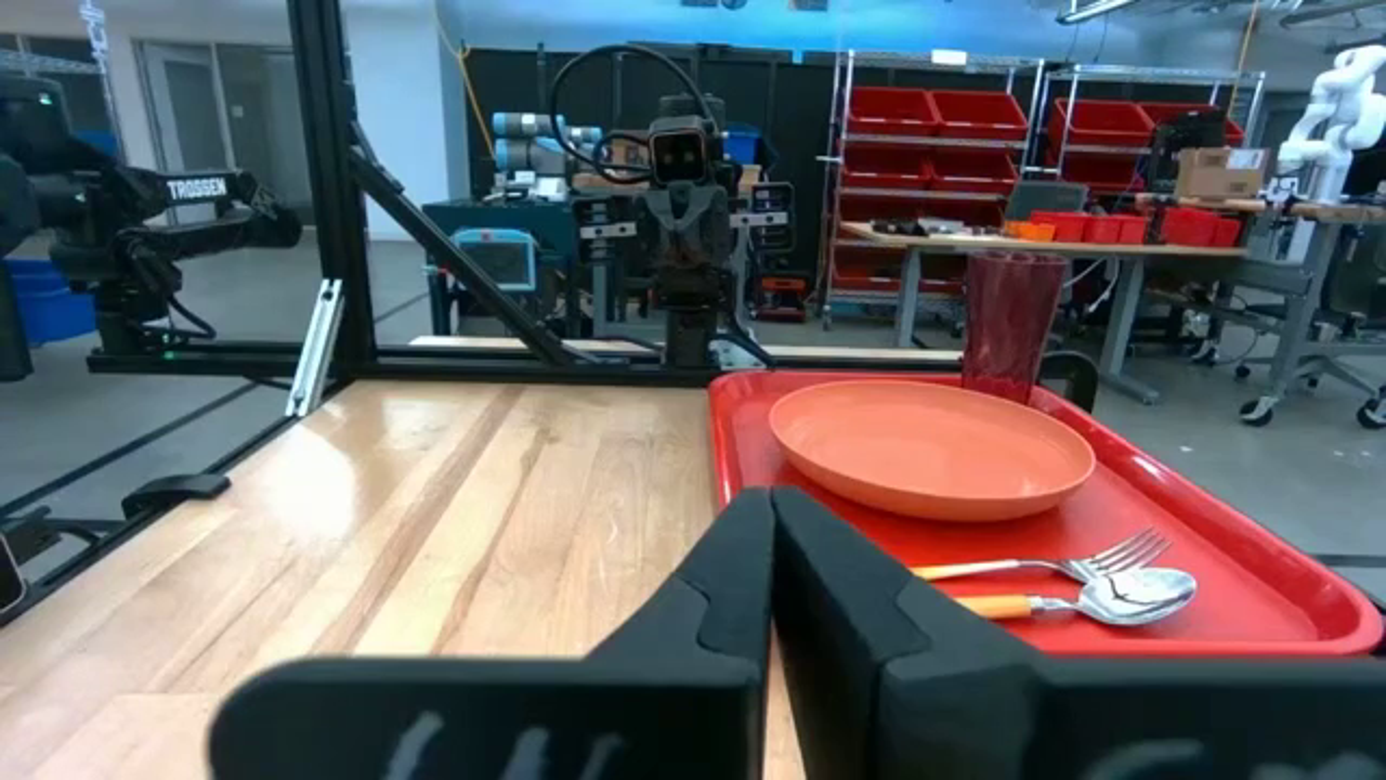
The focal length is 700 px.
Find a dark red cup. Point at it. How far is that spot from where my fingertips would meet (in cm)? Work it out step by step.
Where the fingertips would meet: pixel (764, 513), depth ≈ 10.9 cm
Dark red cup: pixel (1012, 278), depth ≈ 62.7 cm
Ahead = object depth - fingertip depth = 62.7 - 10.9 = 51.8 cm
Right of the fingertips ≈ 27.3 cm
Down from the fingertips ≈ -12.3 cm
Straight-line distance = √(ahead² + right² + down²) = √(51.8² + 27.3² + (-12.3)²) = 59.8 cm
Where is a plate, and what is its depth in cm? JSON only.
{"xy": [932, 451], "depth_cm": 58.7}
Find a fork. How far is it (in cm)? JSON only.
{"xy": [1142, 549], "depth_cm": 44.8}
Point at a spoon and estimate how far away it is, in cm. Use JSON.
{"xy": [1133, 596], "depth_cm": 37.7}
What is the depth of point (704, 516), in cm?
48.0
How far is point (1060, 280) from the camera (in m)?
0.63
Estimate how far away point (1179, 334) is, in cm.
407.1
